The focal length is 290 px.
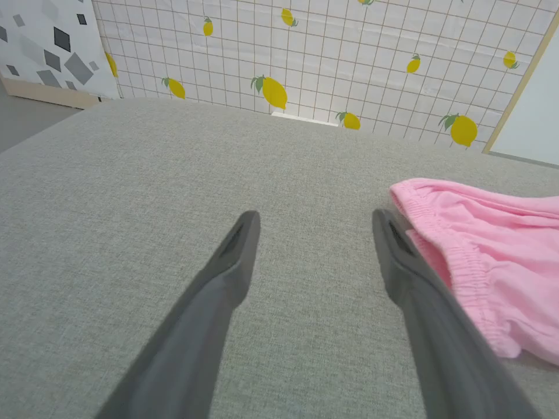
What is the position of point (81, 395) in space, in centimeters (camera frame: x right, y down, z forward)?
(-9.7, 9.1, 14.7)

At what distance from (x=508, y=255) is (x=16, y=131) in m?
1.246

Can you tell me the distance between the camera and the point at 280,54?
74.3 centimetres

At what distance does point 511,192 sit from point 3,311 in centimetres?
42.0

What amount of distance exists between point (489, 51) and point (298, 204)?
0.693m

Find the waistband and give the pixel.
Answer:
(457, 268)

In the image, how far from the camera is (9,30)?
0.891 meters

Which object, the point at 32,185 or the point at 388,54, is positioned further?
the point at 388,54

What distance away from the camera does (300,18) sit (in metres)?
0.679

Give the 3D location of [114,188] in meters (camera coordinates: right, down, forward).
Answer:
(-0.139, -0.018, 0.254)

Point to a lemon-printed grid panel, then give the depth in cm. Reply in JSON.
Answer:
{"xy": [312, 58], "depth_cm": 72.8}

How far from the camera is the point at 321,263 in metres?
0.203

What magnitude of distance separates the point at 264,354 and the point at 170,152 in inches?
8.57

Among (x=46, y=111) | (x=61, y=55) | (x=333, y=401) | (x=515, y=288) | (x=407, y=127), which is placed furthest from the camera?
(x=46, y=111)

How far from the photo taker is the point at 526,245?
0.202 metres

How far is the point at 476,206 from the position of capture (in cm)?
22.4

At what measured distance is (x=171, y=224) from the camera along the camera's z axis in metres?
0.225

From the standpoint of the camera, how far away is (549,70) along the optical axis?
698mm

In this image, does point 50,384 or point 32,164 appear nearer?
point 50,384
